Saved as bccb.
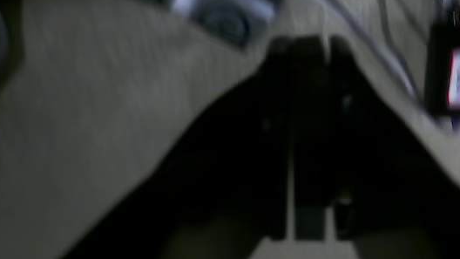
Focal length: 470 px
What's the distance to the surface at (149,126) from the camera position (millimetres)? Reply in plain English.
782 mm from the camera.

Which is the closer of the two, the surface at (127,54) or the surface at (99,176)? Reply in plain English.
The surface at (127,54) is in front.

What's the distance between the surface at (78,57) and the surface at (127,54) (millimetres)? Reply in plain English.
Looks like 77 mm.

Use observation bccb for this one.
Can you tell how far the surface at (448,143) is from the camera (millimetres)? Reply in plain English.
Somewhere near 720 mm.

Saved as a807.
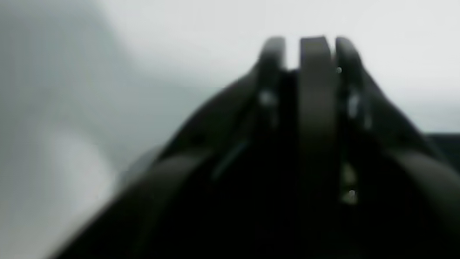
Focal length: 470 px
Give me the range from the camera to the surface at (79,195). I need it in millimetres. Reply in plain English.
Maybe 206 mm.

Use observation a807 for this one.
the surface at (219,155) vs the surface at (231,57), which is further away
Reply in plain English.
The surface at (231,57) is the more distant one.

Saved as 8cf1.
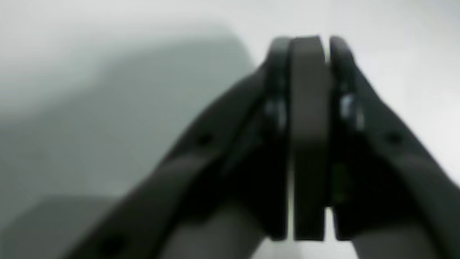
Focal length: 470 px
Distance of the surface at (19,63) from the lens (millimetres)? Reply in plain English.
150 mm, roughly.

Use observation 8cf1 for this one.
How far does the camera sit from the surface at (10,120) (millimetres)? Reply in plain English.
Roughly 154 mm.

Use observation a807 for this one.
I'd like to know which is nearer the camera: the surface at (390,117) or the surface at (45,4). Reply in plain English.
The surface at (390,117) is the nearer one.

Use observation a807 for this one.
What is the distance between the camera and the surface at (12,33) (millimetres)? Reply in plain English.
The depth is 218 mm.

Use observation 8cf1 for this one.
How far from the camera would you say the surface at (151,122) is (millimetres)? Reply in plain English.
The camera is 149 mm from the surface at (151,122).

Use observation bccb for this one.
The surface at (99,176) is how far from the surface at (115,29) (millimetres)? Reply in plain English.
It's about 276 mm.

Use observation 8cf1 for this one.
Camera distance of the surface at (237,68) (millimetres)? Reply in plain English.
142 mm from the camera.

